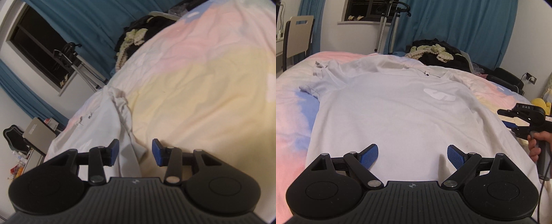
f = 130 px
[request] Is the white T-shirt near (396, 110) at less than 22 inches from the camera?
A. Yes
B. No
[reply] A
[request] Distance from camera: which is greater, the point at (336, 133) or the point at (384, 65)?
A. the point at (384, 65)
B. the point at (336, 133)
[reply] A
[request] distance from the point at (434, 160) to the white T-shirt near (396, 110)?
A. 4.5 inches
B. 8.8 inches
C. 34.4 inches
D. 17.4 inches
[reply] A
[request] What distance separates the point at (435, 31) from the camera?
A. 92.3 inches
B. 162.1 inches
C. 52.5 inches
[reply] C
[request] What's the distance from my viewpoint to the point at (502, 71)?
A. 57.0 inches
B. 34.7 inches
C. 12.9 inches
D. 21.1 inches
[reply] A
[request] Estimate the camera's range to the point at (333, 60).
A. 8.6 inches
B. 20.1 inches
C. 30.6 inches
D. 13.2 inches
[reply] D
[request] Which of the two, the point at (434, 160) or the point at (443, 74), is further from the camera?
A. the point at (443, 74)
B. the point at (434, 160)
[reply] A
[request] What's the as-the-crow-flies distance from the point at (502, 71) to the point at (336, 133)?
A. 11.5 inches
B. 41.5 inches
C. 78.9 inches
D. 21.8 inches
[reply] C
